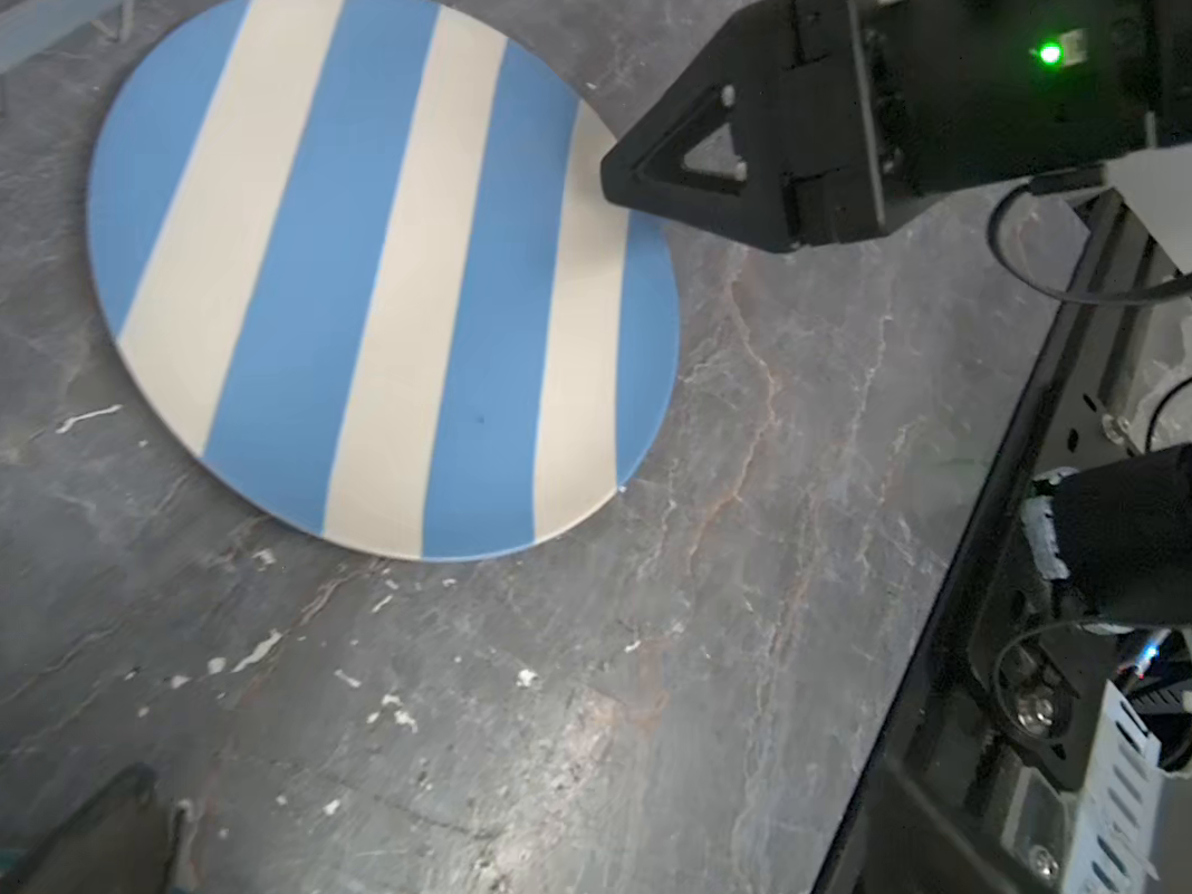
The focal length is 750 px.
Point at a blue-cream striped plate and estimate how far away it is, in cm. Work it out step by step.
Pixel: (390, 310)
Opposite edges: (157, 46), (608, 497)
Span in pixels = sqrt((608 - 157)^2 + (497 - 46)^2) = 638 px
Real span: about 20.3 cm
Depth = focal length * real span / span in pixels = 750 * 20.3 / 638 = 23.9 cm
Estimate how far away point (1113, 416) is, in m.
0.402
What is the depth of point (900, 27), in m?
0.203
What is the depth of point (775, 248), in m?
0.228
